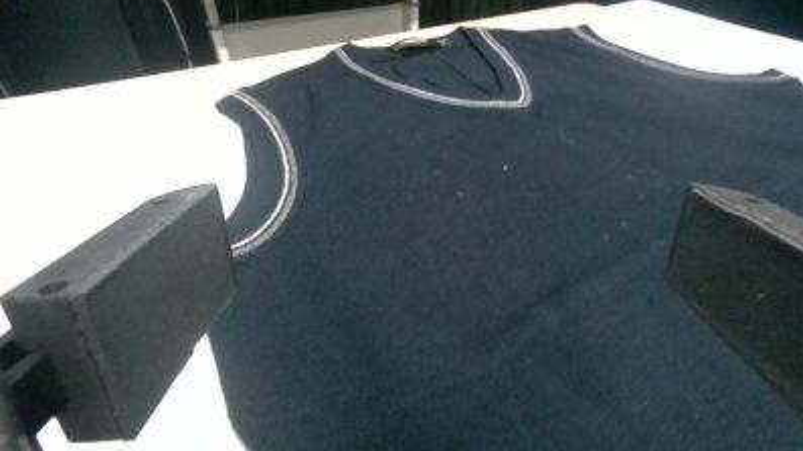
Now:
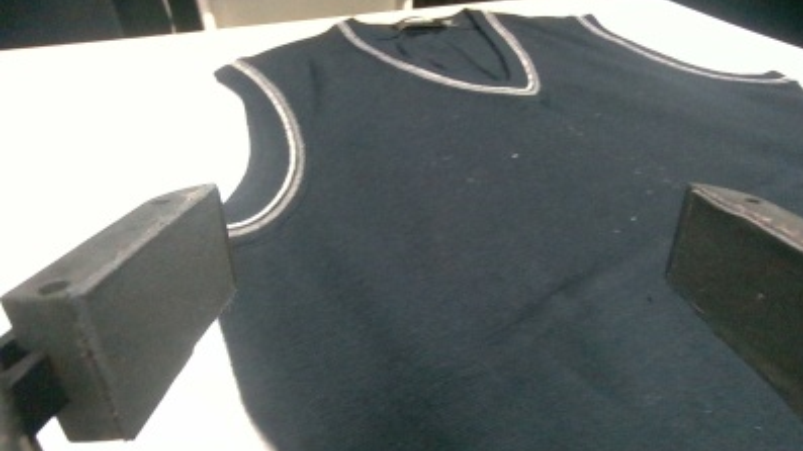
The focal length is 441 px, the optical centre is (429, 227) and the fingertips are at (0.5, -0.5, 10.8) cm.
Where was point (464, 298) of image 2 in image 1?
[450, 309]
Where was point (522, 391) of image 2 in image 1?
[505, 400]
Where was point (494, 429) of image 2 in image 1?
[474, 439]
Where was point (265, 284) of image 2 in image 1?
[256, 303]
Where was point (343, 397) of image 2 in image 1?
[326, 411]
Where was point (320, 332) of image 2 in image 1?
[307, 348]
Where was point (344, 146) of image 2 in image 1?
[337, 167]
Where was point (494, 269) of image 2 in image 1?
[481, 280]
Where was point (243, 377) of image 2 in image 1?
[231, 393]
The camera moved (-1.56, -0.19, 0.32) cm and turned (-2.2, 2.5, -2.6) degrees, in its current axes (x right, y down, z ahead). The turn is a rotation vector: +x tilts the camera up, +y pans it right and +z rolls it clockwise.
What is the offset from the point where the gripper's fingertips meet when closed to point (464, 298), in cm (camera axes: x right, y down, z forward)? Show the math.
Same point in image 1: (450, 309)
Lens distortion: small
With the camera's turn undone = (450, 309) rotated by (2.2, -2.5, 2.6) degrees = (427, 292)
Shift in x = 427 - 464 = -37 px
Pixels from centre = 427 - 429 = -2 px
Depth = (focal length × move right - pixels from centre × move ahead) / shift = (441 × (-1.56) - (-2) × 0.32) / (-37) = (-687.96 - (-0.64)) / (-37) = -687.32 / (-37) = 18.6 cm
Right of the camera = (x - centre x) × depth / focal length = (464 - 429) × 18.6 / 441 = 1.5 cm
Down from the camera = (y - centre y) × depth / focal length = (298 - 227) × 18.6 / 441 = 3.0 cm
From the fingertips = (right, down, depth) - fingertips = (1.5, 3.0, 18.6) - (0.5, -0.5, 10.8) = (1.0, 3.5, 7.8) cm
Between the fingers? no
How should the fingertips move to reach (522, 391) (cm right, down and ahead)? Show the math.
Same point in image 1: (505, 400)
Lens distortion: small
With the camera's turn undone = (505, 400) rotated by (2.2, -2.5, 2.6) degrees = (477, 383)
Shift in x = 477 - 522 = -45 px
Pixels from centre = 477 - 429 = 48 px
Depth = (focal length × move right - pixels from centre × move ahead) / shift = (441 × (-1.56) - 48 × 0.32) / (-45) = (-687.96 - 15.36) / (-45) = -703.32 / (-45) = 15.6 cm
Right of the camera = (x - centre x) × depth / focal length = (522 - 429) × 15.6 / 441 = 3.3 cm
Down from the camera = (y - centre y) × depth / focal length = (391 - 227) × 15.6 / 441 = 5.8 cm
From the fingertips = (right, down, depth) - fingertips = (3.3, 5.8, 15.6) - (0.5, -0.5, 10.8) = (2.8, 6.3, 4.8) cm
Between the fingers? no
